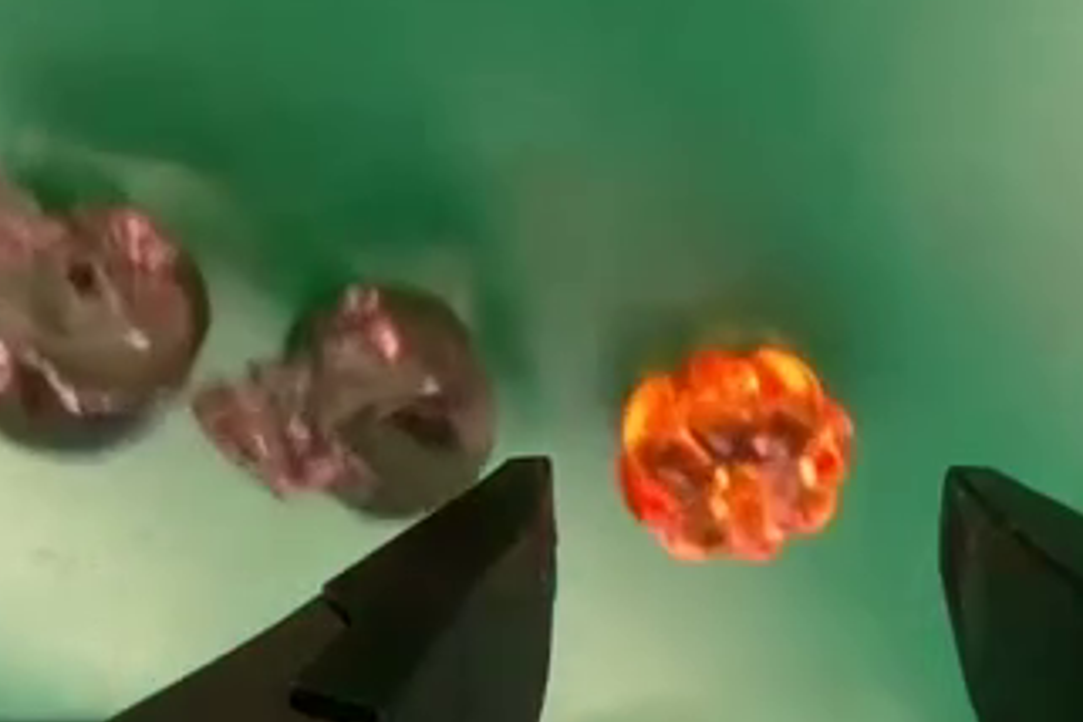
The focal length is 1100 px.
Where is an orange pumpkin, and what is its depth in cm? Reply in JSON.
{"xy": [733, 450], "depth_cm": 10.2}
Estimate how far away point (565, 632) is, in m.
0.13
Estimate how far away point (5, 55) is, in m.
0.08
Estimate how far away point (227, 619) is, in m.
0.12
